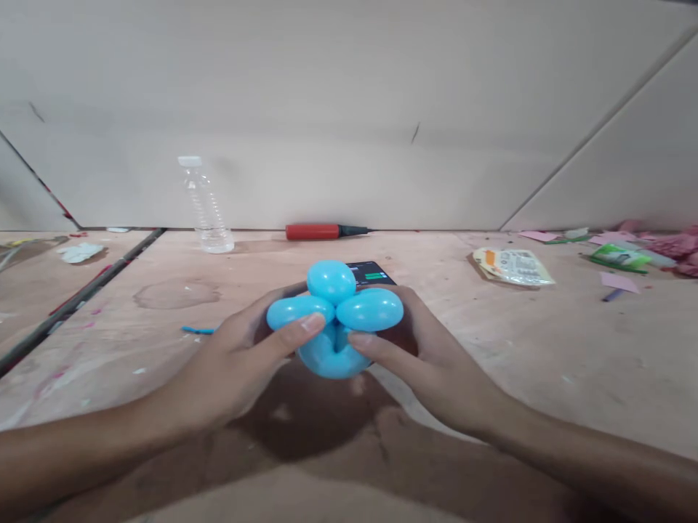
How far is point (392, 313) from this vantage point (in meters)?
0.189

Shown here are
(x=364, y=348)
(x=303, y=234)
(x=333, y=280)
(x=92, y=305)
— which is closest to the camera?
(x=364, y=348)

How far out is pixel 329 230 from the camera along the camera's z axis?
540mm

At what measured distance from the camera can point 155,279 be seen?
350mm

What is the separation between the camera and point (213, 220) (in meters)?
0.405

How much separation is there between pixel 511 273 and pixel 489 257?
0.058 metres

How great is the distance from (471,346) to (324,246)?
353 mm

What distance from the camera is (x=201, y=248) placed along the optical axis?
444mm

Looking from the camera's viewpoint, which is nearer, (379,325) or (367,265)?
(379,325)

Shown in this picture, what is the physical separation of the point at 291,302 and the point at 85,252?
0.493 meters

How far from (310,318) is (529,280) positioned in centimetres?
47.8

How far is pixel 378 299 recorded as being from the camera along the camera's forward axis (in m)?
0.190

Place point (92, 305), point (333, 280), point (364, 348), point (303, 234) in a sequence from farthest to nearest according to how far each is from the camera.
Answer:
point (303, 234), point (92, 305), point (333, 280), point (364, 348)

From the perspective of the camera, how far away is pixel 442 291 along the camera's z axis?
438 millimetres

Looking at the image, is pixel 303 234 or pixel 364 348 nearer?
pixel 364 348

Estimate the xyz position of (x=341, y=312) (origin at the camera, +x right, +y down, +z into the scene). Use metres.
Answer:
(-0.006, 0.053, 0.184)

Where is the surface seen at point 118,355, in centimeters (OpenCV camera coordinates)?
(-25.8, 14.0, 23.4)

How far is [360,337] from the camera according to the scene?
17.1cm

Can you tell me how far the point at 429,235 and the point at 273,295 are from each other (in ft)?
1.824

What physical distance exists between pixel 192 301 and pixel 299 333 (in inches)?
10.27

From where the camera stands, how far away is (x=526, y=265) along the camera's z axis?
1.771ft

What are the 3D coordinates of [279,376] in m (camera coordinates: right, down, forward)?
(-0.074, 0.161, 0.243)

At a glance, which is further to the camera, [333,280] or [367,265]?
[367,265]
